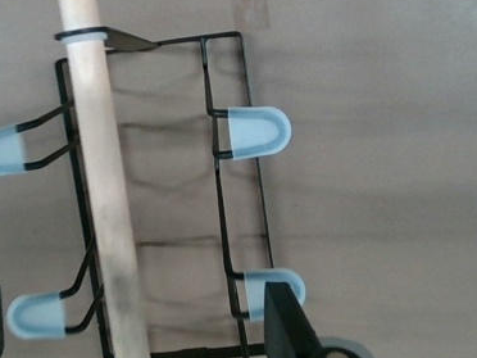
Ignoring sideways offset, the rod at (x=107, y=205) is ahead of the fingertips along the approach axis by 0.016 m.
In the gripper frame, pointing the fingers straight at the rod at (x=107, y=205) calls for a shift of 0.011 m to the left and 0.027 m up.
